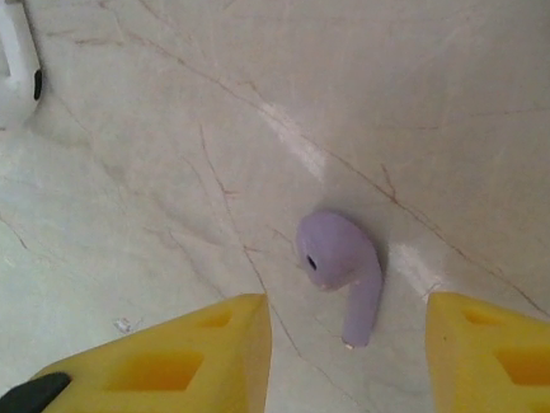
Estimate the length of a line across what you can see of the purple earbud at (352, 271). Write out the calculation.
Physical size ~ 1.3 cm
Edge pixels: (323, 288), (377, 258)
Size in the image = sqrt((377 - 323)**2 + (288 - 258)**2) = 62 px
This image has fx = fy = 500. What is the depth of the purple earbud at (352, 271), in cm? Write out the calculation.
Depth = focal length * physical size / size in the image = 500 * 1.3 / 62 = 10.5 cm
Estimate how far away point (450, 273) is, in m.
0.10
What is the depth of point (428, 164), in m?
0.10
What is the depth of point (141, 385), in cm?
7.1
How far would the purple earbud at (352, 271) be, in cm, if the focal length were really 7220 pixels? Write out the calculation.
Depth = focal length * physical size / size in the image = 7220 * 1.3 / 62 = 151.4 cm
